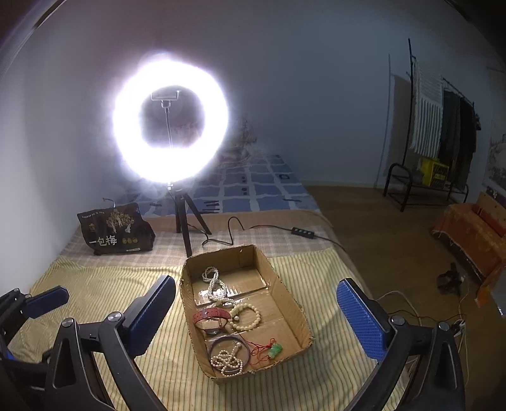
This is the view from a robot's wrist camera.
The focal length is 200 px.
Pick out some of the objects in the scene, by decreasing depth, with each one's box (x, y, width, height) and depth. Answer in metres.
black snack bag: [77, 203, 78, 52]; 0.460 m
cardboard box: [180, 245, 133, 138]; 0.425 m
ring light: [113, 58, 115, 126]; 0.420 m
white pearl necklace: [202, 267, 34, 40]; 0.359 m
white pearl necklace: [228, 303, 33, 28]; 0.349 m
red strap watch: [193, 307, 38, 25]; 0.287 m
green jade pendant: [267, 343, 15, 16]; 0.274 m
white pearl necklace: [210, 342, 34, 34]; 0.246 m

